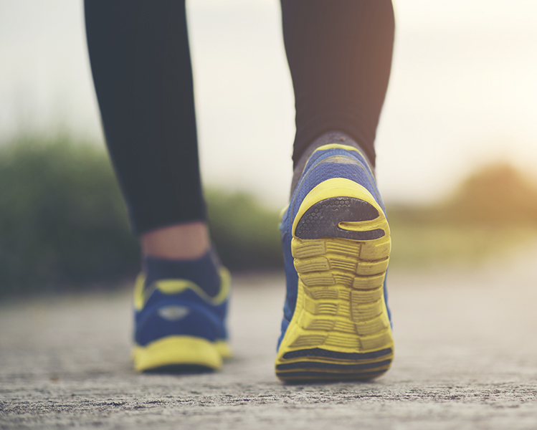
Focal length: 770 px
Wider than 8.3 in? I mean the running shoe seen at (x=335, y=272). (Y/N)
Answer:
N.
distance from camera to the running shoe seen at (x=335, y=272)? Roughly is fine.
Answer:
66 cm from the camera.
